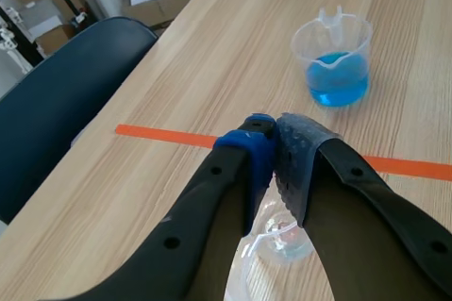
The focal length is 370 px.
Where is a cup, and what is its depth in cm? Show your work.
Pixel: (329, 46)
Opposite edges: (326, 105), (333, 16)
Size in pixels = √((333 - 326)² + (105 - 16)²) = 89 px
True size ≈ 11.3 cm
Distance = focal length × true size / size in pixels = 370 × 11.3 / 89 = 47.0 cm
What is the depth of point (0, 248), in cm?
49.0
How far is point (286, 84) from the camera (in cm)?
53.7
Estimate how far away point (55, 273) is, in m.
0.435
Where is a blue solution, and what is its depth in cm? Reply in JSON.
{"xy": [341, 86], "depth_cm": 43.6}
